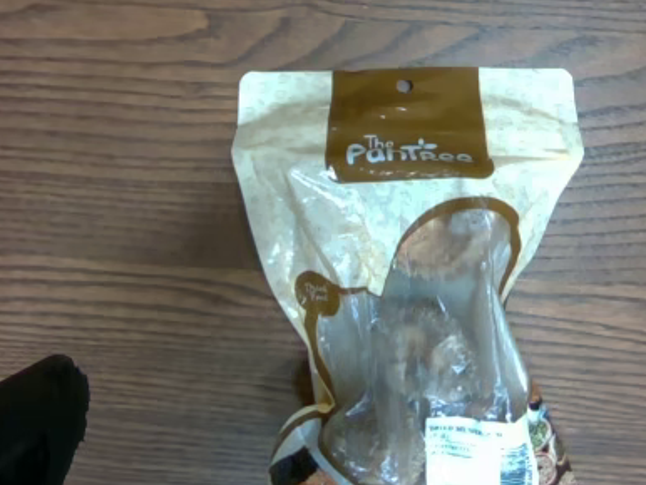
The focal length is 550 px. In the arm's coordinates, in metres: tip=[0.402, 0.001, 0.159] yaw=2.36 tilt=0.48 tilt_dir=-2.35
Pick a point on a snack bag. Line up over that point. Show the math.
Snack bag: at (407, 166)
Going straight down, the gripper lands at: (370, 282)
Gap right in the picture: about 0.015 m
Gap up in the picture: about 0.049 m
Picture right, in the arm's axes = (cos(yaw), sin(yaw)) = (cos(2.36), sin(2.36)) = (-0.710, 0.704)
Picture up, in the arm's axes = (-sin(yaw), cos(yaw)) = (-0.704, -0.710)
Move = gap right * picture right + gap up * picture up = 0.015 * (-0.710, 0.704) + 0.049 * (-0.704, -0.710) = (-0.045, -0.024) m
Target = tip + move = (0.402, 0.001) + (-0.045, -0.024) = (0.357, -0.023) m
Length of the move = sqrt((-0.045)^2 + (-0.024)^2) = 0.051 m
Lined up to begin with (within 0.02 m)? 0.051 >= 0.02, so no
